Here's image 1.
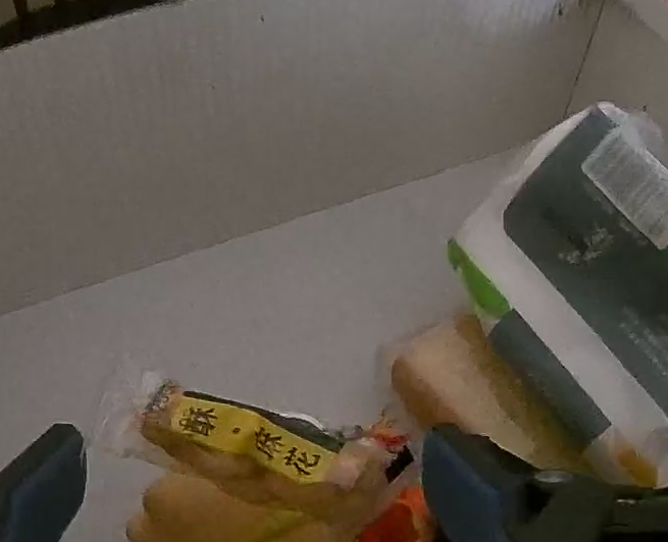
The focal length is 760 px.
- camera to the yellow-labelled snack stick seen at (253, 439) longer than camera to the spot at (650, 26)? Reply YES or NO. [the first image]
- NO
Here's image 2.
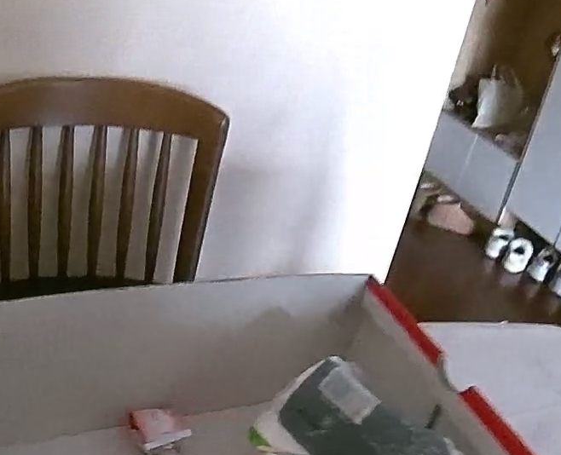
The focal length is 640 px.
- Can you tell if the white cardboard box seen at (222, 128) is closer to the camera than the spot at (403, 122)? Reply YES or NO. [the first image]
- YES
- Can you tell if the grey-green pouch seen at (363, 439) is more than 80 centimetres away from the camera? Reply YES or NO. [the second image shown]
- NO
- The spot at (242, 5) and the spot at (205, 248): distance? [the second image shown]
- 47.6 centimetres or so.
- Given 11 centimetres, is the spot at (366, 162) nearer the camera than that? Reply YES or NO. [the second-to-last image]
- NO
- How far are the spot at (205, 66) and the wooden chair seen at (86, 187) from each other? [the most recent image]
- That's roughly 28.7 centimetres.
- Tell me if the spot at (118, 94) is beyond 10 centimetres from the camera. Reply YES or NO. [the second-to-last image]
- YES
